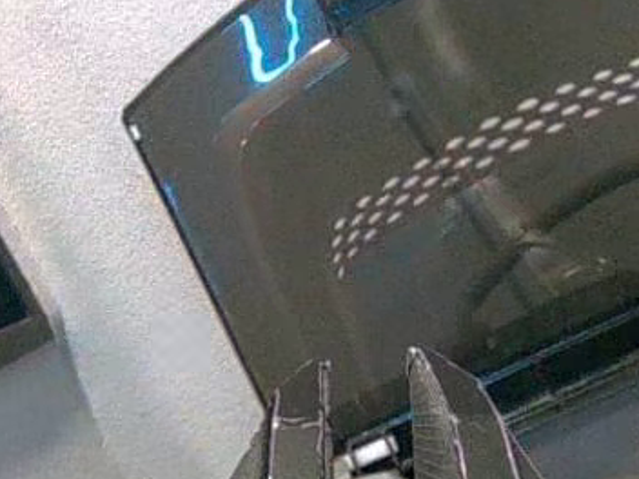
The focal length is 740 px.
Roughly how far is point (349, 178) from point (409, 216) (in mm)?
45

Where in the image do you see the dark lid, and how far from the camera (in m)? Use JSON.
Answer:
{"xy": [543, 106], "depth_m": 0.465}

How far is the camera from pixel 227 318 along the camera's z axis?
18.14 inches

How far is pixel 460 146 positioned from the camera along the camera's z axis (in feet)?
1.530

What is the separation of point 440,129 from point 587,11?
11.0 cm

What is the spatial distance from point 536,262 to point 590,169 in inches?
2.61

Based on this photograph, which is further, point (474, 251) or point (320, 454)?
point (474, 251)

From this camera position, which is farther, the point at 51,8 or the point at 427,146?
the point at 51,8

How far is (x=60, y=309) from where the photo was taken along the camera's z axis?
2.052ft

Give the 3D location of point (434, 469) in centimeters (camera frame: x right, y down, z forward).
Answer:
(1.4, 2.7, 8.6)

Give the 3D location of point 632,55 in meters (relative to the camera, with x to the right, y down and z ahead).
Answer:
(0.190, -0.112, 0.462)

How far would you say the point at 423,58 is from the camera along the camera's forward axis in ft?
1.495

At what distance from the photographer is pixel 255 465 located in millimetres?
84

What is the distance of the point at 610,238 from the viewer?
1.560 ft

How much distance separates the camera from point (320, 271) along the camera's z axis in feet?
1.532

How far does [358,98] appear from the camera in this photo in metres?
0.457

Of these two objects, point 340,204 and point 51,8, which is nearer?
point 340,204

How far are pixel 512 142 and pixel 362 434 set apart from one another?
0.676 ft
